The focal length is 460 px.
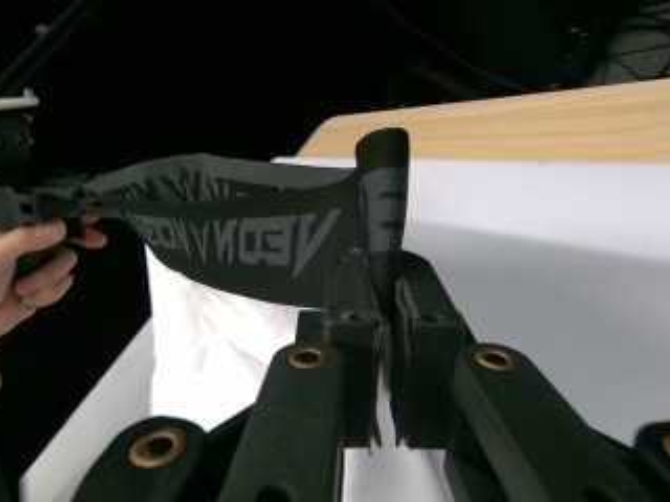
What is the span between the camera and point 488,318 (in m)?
0.270

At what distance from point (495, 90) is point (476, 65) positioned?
10.3 cm

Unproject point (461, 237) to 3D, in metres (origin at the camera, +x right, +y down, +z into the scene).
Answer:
(0.090, -0.010, 0.325)

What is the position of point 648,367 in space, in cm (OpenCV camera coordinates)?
(14.0, 5.2, 20.4)

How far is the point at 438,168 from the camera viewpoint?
0.389m

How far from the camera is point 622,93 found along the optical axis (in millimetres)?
338

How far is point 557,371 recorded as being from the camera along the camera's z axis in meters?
0.227

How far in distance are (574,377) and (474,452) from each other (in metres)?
0.185

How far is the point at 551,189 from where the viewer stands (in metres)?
0.299

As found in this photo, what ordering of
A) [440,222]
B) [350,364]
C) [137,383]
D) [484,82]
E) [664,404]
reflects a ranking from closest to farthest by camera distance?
[350,364]
[664,404]
[440,222]
[137,383]
[484,82]

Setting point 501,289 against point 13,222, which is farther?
point 13,222

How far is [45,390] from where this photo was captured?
2.897 ft

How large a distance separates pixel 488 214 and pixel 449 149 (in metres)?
0.131

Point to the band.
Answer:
(384,197)

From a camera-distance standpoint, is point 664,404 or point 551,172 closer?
point 664,404

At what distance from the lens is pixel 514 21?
1.267m

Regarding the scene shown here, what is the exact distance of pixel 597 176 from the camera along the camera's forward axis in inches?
11.09

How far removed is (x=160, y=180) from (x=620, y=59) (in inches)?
56.75
